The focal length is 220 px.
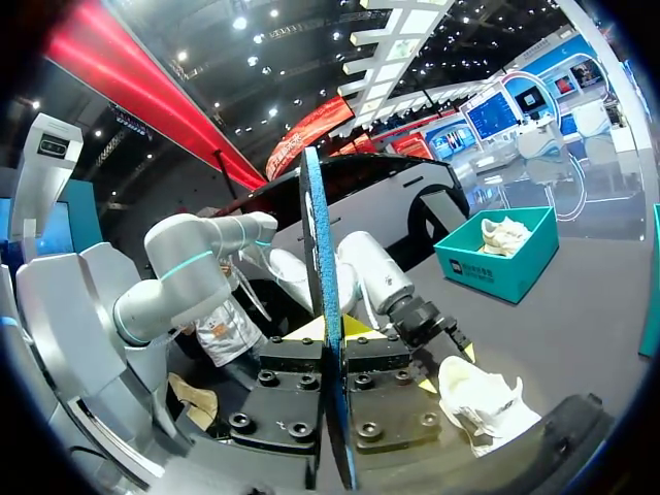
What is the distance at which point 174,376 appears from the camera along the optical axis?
50.25 inches

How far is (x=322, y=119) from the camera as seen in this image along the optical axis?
6235 mm

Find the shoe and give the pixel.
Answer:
(480, 396)

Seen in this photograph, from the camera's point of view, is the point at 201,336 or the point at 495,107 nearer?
the point at 201,336

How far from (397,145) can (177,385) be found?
791.0 centimetres

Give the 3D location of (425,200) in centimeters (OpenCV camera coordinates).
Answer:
(43.4, -17.6, 97.2)

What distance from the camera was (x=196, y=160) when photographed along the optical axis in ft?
17.974

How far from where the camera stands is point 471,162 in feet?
18.263

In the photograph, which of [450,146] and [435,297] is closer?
[435,297]

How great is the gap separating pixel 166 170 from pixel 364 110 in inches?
269.76

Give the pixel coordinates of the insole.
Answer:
[322,310]

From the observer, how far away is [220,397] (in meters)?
1.732

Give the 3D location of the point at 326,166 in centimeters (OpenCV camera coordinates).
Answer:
(-10.3, -91.2, 271.8)

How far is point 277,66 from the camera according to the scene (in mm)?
4188

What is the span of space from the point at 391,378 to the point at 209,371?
354.1 cm

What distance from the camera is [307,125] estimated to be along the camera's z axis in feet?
20.515

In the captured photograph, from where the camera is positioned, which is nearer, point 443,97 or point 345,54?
point 345,54

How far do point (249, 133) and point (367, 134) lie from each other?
4046 millimetres

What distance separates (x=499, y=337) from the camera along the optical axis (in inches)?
13.89
